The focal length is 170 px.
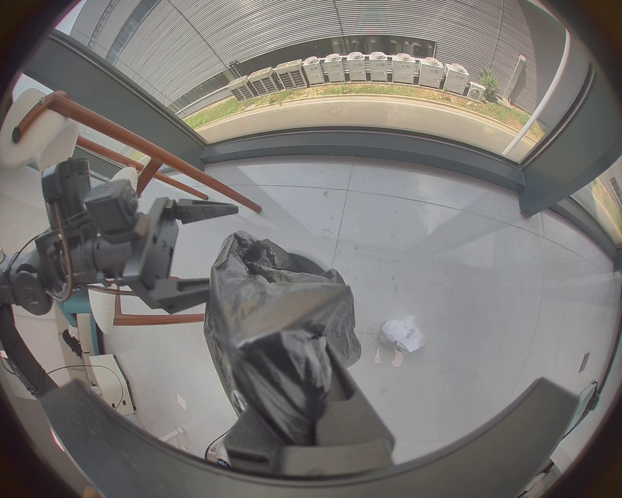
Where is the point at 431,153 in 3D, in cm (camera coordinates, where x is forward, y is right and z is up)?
(41.2, 37.7, 30.0)

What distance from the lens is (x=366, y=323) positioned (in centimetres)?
45.1

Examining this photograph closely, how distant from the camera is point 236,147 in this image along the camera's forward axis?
652mm

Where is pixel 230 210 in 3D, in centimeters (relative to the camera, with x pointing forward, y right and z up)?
(19.0, -9.7, 4.8)

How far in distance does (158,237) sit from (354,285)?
1.515ft

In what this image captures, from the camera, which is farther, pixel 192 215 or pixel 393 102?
pixel 393 102

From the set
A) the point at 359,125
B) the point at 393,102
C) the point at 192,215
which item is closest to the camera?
the point at 192,215

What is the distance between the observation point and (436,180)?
448 mm

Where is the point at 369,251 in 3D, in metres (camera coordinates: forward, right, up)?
(0.482, 0.176, -0.003)

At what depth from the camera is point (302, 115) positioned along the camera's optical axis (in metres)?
0.50

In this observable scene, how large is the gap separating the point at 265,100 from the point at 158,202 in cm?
55.9

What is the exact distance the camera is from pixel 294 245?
55.3 cm

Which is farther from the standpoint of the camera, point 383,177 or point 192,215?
point 383,177

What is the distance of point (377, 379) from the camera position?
0.41 meters

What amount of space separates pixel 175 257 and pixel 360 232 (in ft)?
2.97

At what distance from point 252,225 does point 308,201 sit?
23.1cm

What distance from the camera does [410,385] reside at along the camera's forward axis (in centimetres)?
37.4

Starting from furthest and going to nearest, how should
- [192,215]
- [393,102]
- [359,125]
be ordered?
[359,125]
[393,102]
[192,215]

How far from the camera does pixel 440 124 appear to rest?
1.179 feet

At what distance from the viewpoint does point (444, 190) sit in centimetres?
43.7

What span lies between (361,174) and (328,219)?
0.19 metres

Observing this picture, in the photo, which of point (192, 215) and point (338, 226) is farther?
point (338, 226)

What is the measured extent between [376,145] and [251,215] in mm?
511
